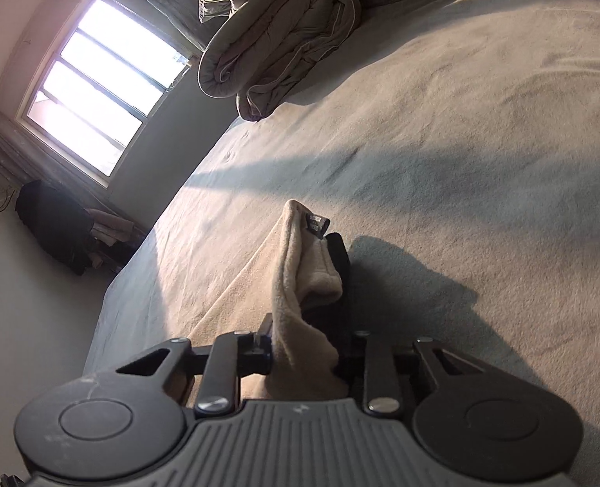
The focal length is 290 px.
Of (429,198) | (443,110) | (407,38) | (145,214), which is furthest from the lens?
(145,214)

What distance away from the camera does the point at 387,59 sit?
33.3cm

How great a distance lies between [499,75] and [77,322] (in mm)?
2545

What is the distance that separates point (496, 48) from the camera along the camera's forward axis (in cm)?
18.1

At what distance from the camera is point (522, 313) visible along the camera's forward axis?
9.8 cm

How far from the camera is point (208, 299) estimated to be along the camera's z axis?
0.351 meters

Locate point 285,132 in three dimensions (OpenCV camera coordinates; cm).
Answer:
(-2.5, -19.4, 48.3)

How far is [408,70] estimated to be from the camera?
0.276 meters

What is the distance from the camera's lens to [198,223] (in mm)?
604

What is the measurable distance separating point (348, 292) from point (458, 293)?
7.2 cm

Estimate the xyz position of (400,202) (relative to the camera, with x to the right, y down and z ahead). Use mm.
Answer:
(70, -29, 194)

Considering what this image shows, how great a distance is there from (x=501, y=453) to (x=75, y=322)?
248.1 cm

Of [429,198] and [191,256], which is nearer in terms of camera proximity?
[429,198]

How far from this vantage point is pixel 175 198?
1.242 meters

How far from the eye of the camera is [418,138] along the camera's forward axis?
8.38 inches

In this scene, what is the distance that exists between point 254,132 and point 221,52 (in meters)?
0.251

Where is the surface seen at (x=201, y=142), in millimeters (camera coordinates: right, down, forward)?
(-790, -815, 2151)

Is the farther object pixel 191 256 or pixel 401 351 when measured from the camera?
pixel 191 256

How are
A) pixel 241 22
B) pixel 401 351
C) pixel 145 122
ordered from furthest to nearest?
1. pixel 145 122
2. pixel 241 22
3. pixel 401 351

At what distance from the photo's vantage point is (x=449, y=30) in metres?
0.253

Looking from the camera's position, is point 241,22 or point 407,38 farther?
point 241,22

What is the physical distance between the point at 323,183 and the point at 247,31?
2.030 feet

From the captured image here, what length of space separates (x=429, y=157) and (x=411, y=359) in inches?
6.41
